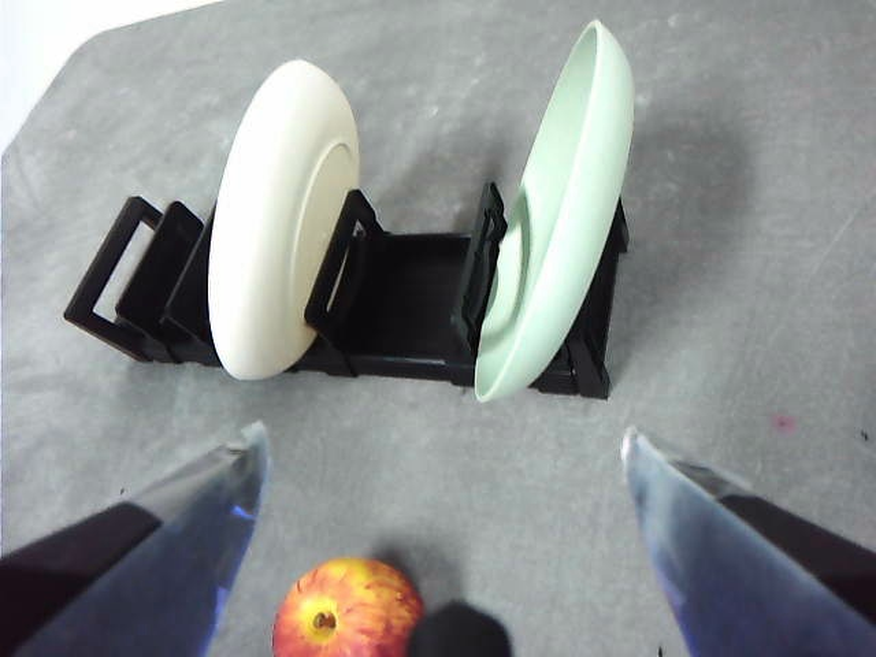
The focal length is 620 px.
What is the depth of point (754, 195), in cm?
39.8
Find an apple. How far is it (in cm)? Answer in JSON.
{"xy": [353, 608], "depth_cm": 29.6}
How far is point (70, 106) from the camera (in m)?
0.824
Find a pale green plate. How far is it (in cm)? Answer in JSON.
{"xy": [572, 174], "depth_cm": 23.5}
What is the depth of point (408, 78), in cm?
59.1
